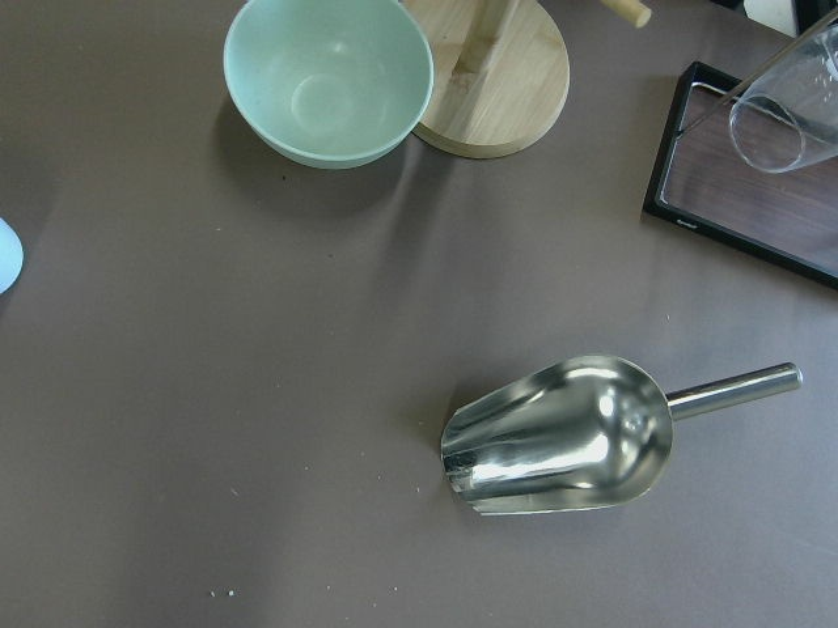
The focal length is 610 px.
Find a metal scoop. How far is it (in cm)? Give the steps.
Location: (574, 437)
Edge pixels: (617, 358), (627, 500)
Apparent size = √((627 − 617)² + (500 − 358)²) = 142 px
Physical size ≈ 9.2 cm
Depth = focal length × physical size / apparent size = 610 × 9.2 / 142 = 39.5 cm
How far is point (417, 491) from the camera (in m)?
0.405
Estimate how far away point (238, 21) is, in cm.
38.8
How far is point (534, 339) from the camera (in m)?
0.438
